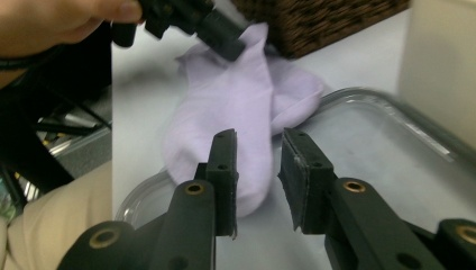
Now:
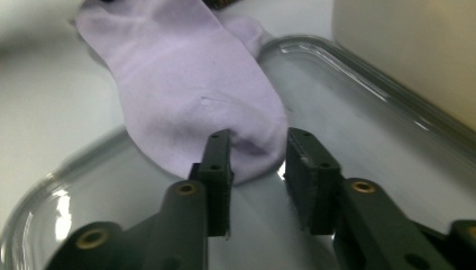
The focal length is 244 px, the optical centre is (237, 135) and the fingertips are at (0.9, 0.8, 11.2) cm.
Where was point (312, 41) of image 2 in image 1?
[376, 94]
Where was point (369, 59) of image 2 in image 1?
[431, 116]
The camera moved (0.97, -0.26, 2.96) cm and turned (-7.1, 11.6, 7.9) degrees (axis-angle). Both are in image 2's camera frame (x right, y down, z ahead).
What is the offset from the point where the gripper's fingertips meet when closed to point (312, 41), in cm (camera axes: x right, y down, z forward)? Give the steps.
Match in image 1: (376, 94)
Lens distortion: small, but there's too little parallax to triangulate reliably
Depth ~ 15.1 cm
Right of the camera = (x - centre x) * depth / focal length = (312 - 237) * 15.1 / 244 = 4.6 cm
Down from the camera = (y - centre y) * depth / focal length = (41 - 135) * 15.1 / 244 = -5.8 cm
From the fingertips = (right, down, depth) - fingertips = (4.6, -5.8, 15.1) - (0.9, 0.8, 11.2) = (3.7, -6.6, 3.9) cm
Is that point where the fingertips would close? no
